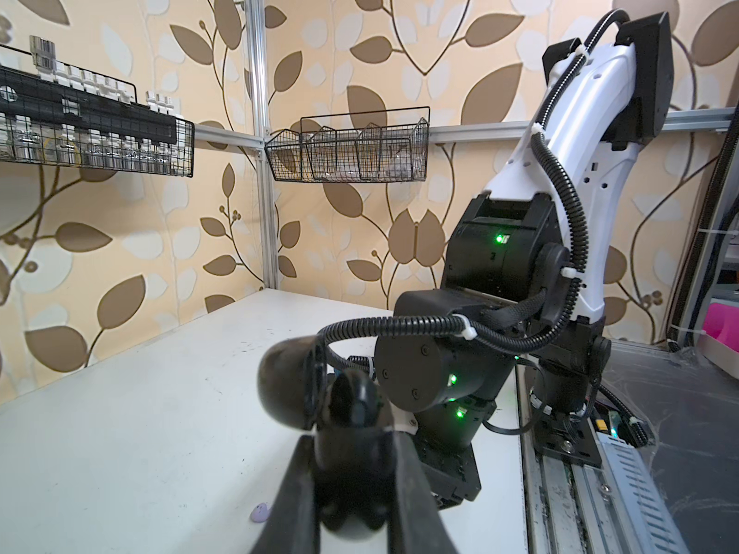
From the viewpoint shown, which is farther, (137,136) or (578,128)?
(137,136)

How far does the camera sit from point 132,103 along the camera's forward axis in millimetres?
438

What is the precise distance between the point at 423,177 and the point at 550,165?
0.50 meters

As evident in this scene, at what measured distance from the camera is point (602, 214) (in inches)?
14.14

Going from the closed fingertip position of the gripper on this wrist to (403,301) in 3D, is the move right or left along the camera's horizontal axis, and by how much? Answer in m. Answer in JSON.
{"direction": "right", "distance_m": 0.028}

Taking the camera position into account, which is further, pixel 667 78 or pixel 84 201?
pixel 84 201

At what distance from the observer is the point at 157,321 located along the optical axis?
0.68m

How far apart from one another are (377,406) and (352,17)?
3.009 feet

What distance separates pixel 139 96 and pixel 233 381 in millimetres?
561

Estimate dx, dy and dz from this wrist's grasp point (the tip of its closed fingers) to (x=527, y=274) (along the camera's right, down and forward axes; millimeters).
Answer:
(115, -52, 128)

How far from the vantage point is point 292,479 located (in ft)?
0.22

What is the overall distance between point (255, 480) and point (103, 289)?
1.606 ft

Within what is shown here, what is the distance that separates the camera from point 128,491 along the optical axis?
319 mm

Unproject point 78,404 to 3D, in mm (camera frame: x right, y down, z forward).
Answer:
(-440, 180, 444)

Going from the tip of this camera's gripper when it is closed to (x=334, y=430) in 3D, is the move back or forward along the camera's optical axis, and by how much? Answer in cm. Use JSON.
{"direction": "back", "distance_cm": 2.2}

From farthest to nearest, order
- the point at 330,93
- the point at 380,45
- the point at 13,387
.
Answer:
the point at 330,93, the point at 380,45, the point at 13,387

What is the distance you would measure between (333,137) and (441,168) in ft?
0.92

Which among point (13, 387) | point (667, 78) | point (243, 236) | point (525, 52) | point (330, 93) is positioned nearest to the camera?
point (667, 78)

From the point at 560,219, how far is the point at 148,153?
56.5 centimetres

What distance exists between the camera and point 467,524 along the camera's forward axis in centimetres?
30.9

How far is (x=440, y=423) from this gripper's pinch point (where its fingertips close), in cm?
18.2

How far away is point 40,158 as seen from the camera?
357mm

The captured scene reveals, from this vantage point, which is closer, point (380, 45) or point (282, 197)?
point (380, 45)

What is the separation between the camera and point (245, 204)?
34.96 inches

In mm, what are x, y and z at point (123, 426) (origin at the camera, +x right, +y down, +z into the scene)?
(-337, 192, 406)

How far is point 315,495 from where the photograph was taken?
0.215 ft

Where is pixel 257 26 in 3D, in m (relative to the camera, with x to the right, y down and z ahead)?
(-0.307, -0.641, 0.830)
